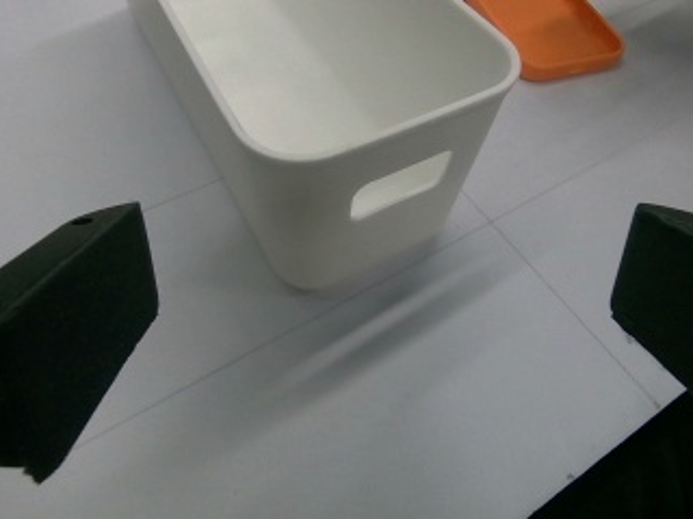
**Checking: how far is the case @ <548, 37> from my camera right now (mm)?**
309

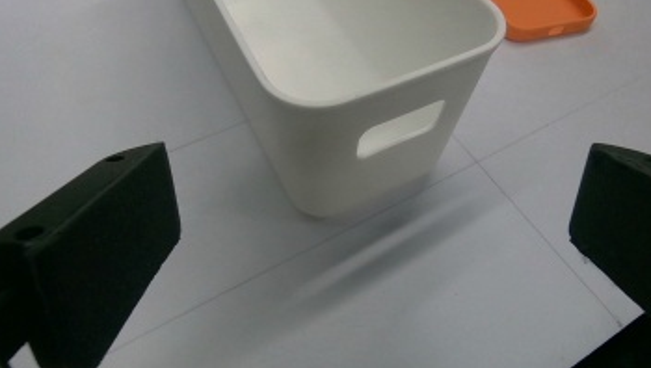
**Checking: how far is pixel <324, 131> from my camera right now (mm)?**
142

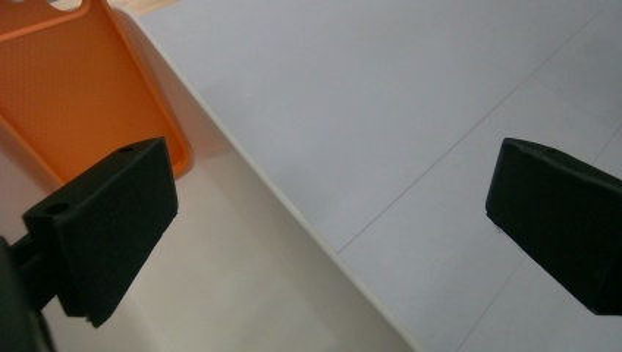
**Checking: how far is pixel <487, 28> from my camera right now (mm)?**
360

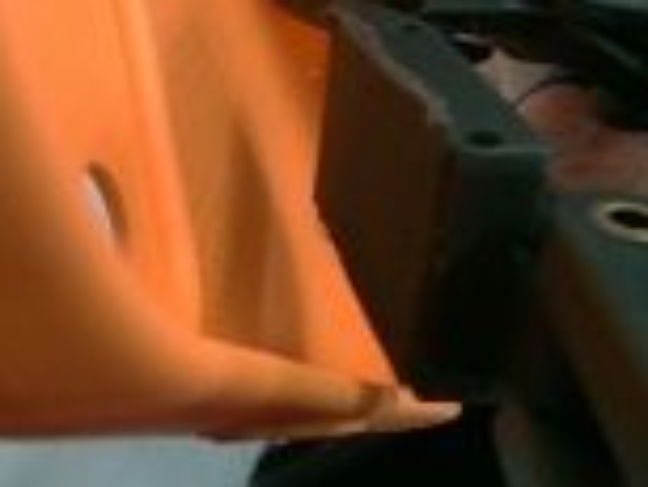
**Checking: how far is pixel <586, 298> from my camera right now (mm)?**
80

